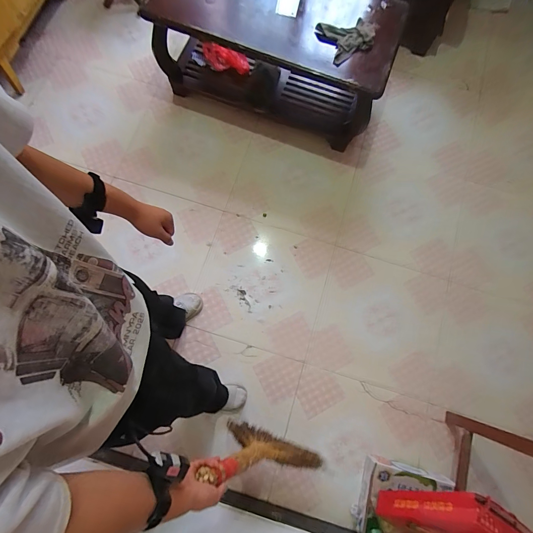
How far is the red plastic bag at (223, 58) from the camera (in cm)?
156.8
